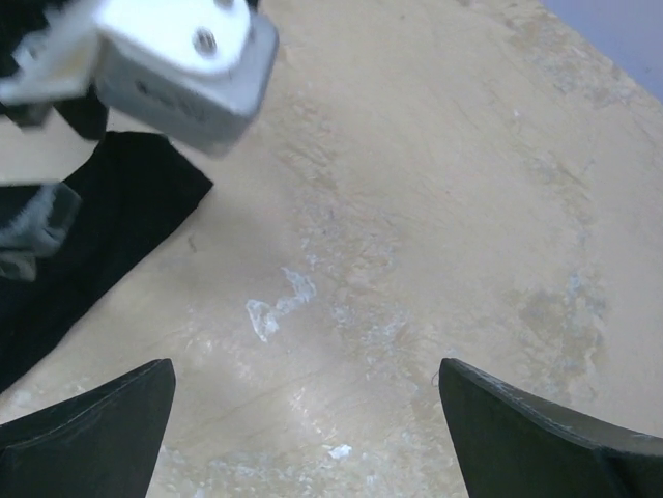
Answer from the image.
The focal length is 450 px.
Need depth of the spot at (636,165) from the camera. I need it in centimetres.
46.9 cm
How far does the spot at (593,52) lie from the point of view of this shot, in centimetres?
49.6 cm
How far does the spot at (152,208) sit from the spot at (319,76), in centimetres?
19.0 cm
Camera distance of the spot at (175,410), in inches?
12.1 in
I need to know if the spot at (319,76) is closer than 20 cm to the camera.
no
